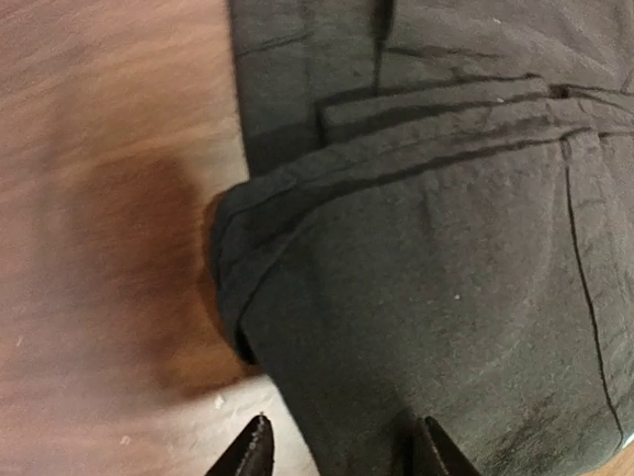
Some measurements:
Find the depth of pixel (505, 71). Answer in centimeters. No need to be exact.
Its depth is about 12 cm.

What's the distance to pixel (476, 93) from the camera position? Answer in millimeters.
Maybe 117 mm.

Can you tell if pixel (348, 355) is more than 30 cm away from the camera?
no

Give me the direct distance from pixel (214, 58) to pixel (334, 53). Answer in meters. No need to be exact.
About 0.04 m, straight-line.

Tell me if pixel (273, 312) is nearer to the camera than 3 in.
no

